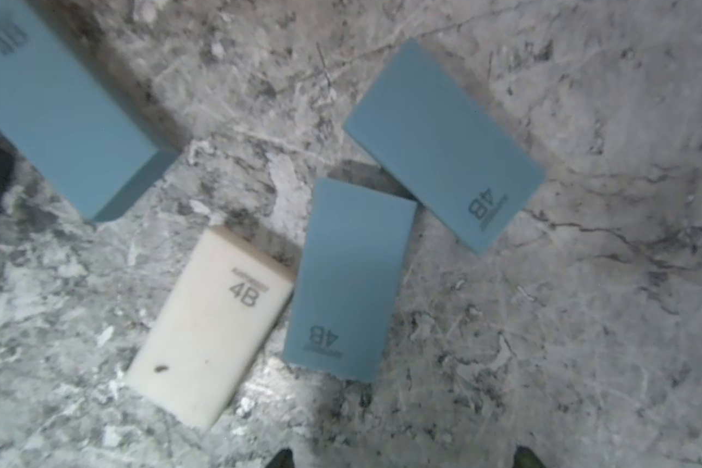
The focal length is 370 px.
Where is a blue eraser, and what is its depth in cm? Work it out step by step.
Position in the image: (17, 61)
Opposite edges: (15, 145), (98, 66)
Size in the image = √((98 − 15)² + (145 − 66)²) = 115 px
True size ≈ 2.6 cm
Distance from the camera = focal length × true size / size in the image = 370 × 2.6 / 115 = 8.4 cm
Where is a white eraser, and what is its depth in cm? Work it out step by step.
Position in the image: (231, 292)
Opposite edges: (164, 408), (255, 248)
Size in the image = √((255 − 164)² + (408 − 248)²) = 184 px
True size ≈ 4.5 cm
Distance from the camera = focal length × true size / size in the image = 370 × 4.5 / 184 = 9.0 cm
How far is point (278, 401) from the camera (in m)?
0.105
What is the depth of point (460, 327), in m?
0.103
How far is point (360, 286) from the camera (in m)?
0.092
